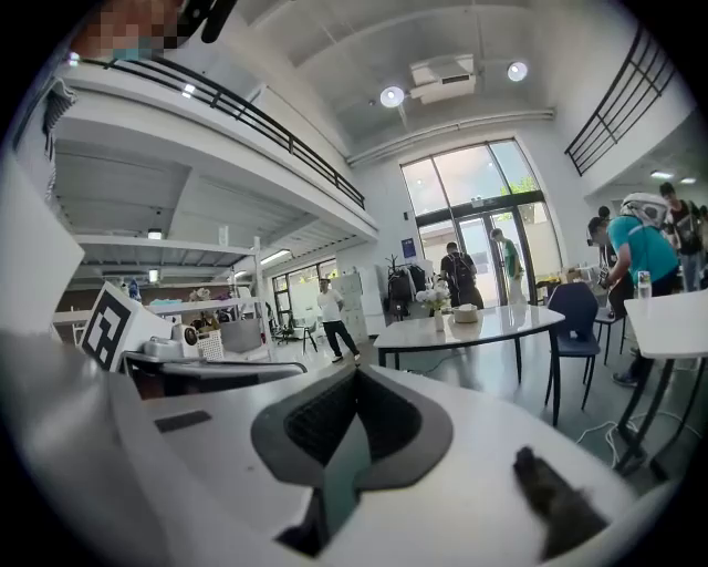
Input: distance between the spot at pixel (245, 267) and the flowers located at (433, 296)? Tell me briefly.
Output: Around 20 ft.
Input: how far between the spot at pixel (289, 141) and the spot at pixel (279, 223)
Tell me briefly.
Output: Roughly 5 ft in a straight line.
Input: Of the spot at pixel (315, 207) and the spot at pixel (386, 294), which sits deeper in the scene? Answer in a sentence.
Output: The spot at pixel (386, 294) is deeper.
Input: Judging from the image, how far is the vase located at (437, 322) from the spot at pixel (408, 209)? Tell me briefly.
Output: ~13 ft
